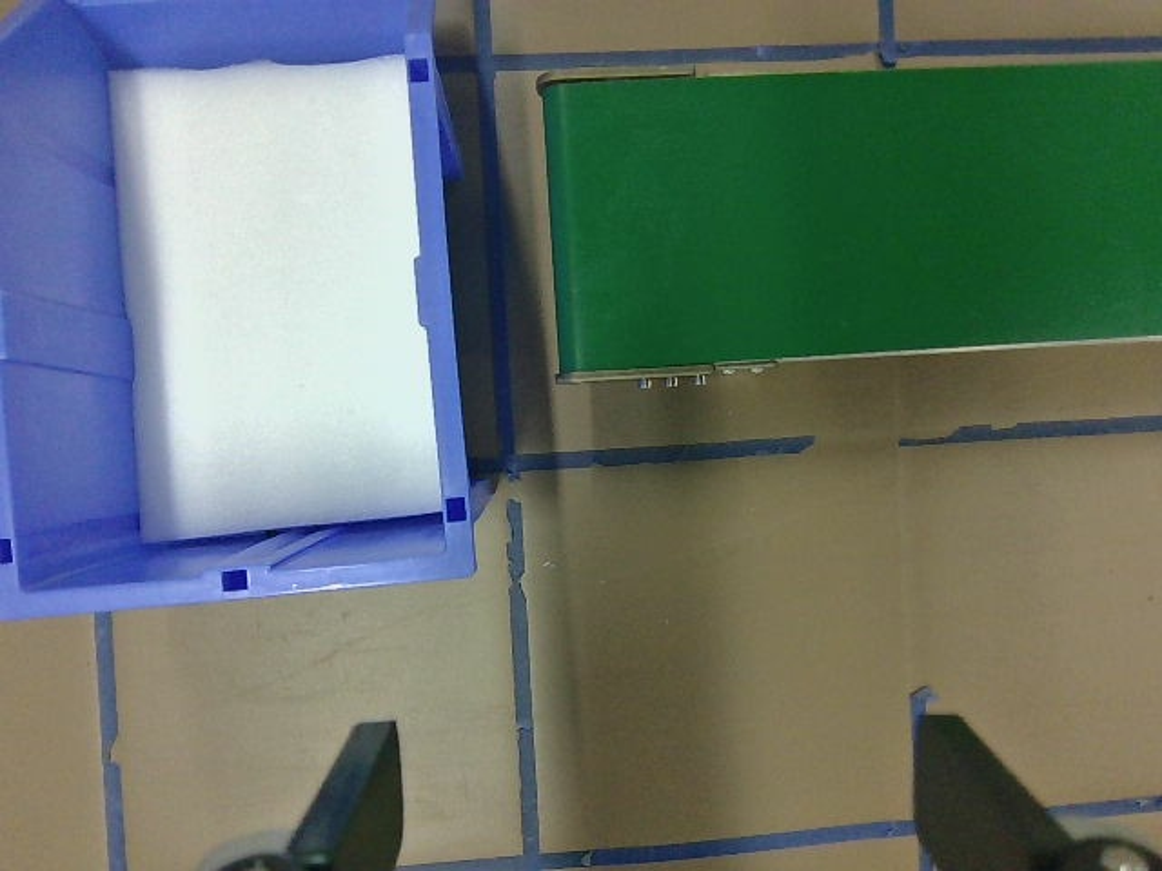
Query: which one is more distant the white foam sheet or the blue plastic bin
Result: The white foam sheet.
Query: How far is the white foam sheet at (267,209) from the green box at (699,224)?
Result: 23.1 centimeters.
